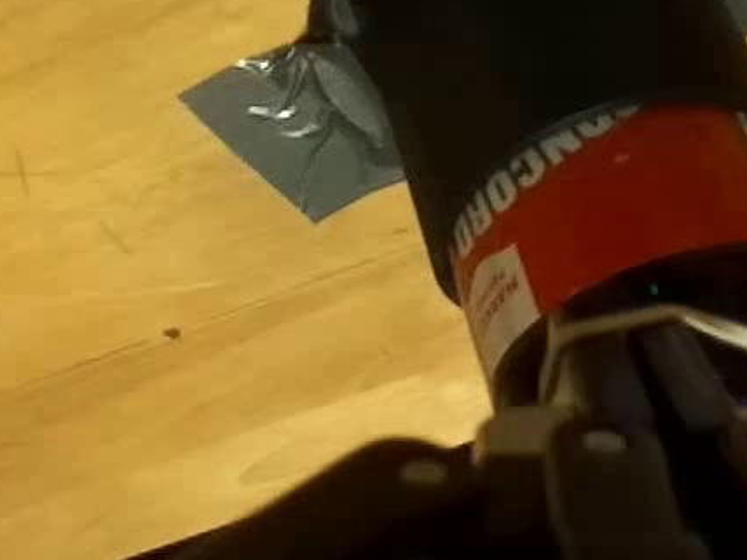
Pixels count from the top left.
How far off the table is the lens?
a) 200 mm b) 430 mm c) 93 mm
a) 200 mm
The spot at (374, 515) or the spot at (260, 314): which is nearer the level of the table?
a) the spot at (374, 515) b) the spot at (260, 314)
b) the spot at (260, 314)
